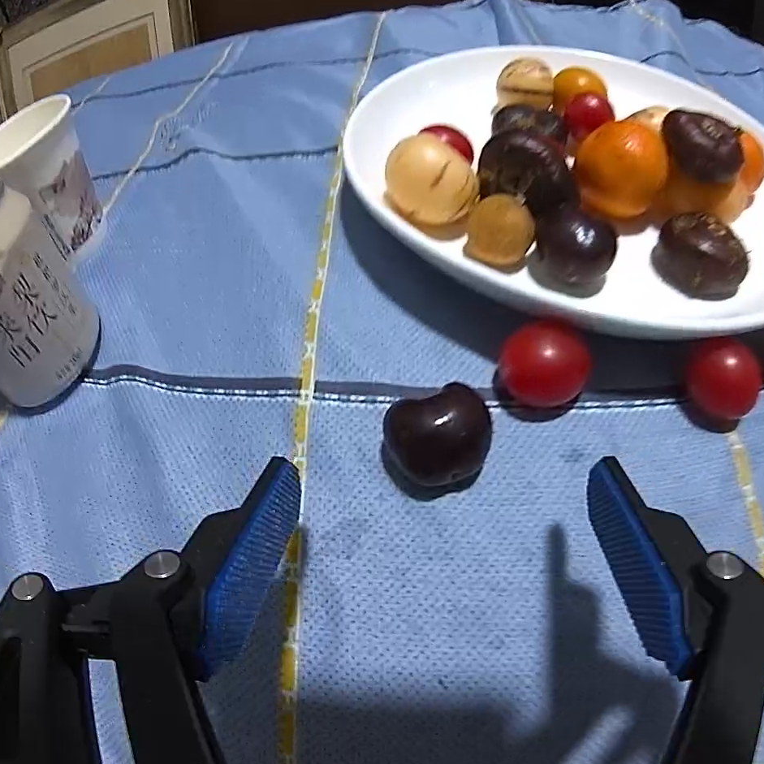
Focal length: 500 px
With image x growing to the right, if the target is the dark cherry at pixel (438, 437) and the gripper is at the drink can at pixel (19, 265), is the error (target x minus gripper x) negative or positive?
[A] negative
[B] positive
[B]
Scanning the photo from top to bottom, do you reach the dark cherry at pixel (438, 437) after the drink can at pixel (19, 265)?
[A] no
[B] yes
[B]
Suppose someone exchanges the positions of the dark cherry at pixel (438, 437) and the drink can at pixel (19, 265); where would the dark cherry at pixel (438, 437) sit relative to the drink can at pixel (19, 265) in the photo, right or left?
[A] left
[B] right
[A]
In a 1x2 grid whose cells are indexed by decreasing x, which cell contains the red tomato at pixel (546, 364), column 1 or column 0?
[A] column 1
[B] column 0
[B]
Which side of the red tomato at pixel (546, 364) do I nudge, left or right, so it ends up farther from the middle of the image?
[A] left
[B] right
[A]
